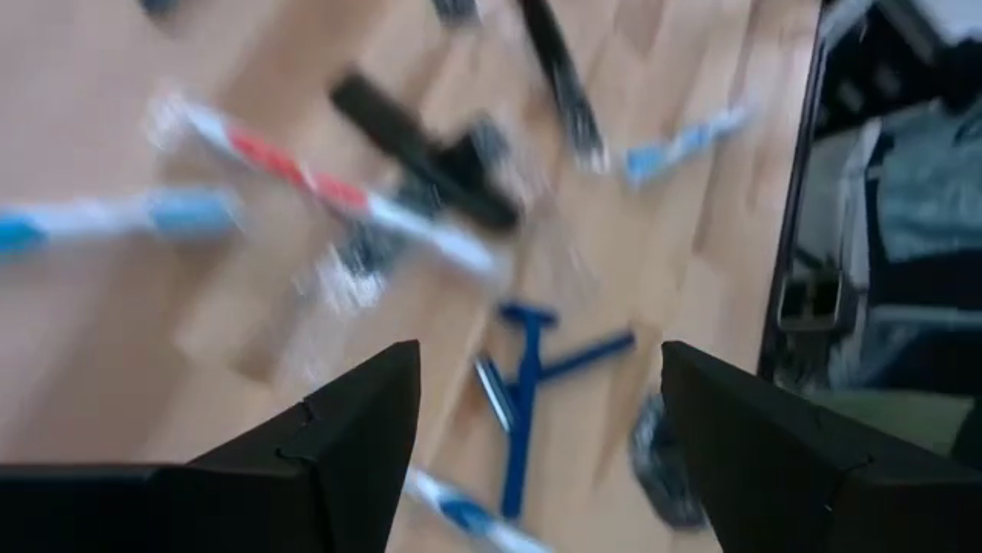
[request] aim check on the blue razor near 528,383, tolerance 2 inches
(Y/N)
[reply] N
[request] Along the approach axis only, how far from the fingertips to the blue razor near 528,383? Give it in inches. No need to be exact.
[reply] 6 inches
